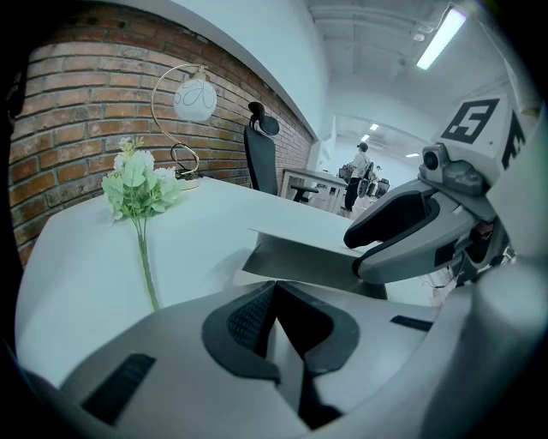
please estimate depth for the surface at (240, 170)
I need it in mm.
about 880 mm

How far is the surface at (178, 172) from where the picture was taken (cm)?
about 34.5 cm

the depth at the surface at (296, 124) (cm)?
about 146.2 cm

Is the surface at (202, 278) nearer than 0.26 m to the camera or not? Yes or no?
yes

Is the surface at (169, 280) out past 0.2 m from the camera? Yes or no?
no

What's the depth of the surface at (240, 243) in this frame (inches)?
about 6.9 in

